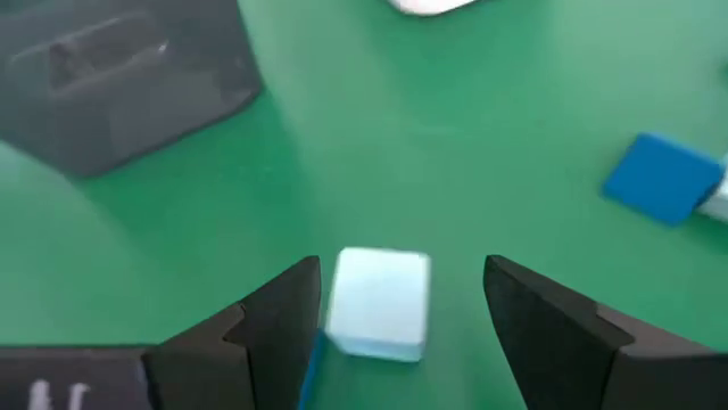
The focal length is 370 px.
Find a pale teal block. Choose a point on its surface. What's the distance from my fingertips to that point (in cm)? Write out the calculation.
Where the fingertips would meet: at (400, 270), depth ≈ 10.9 cm
Pale teal block: at (379, 302), depth ≈ 11.3 cm
Ahead = object depth - fingertip depth = 11.3 - 10.9 = 0.4 cm
Right of the fingertips ≈ -0.6 cm
Down from the fingertips ≈ 1.0 cm
Distance = √(ahead² + right² + down²) = √(0.4² + (-0.6)² + 1.0²) = 1.2 cm
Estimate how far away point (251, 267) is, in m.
0.156
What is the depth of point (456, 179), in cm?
16.8
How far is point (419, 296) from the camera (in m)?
0.112
